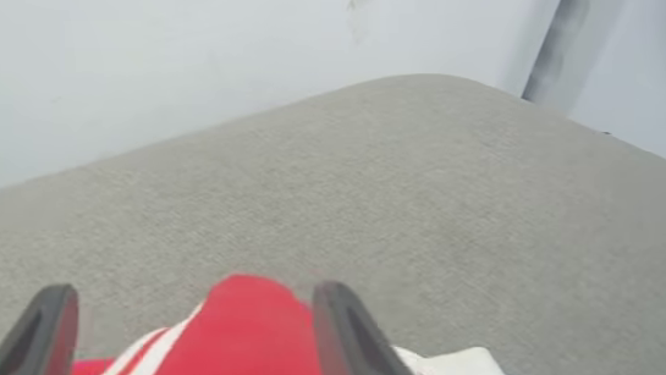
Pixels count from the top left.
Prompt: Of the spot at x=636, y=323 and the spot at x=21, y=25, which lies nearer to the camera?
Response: Looking at the spot at x=636, y=323 and the spot at x=21, y=25, what sits nearer the lens is the spot at x=636, y=323.

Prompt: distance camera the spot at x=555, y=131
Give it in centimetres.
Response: The spot at x=555, y=131 sits 53.4 cm from the camera.

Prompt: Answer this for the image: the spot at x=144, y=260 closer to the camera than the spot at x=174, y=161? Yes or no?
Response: Yes

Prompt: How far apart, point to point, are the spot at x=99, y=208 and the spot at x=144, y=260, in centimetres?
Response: Going straight from the spot at x=99, y=208 to the spot at x=144, y=260 covers 6.3 cm.

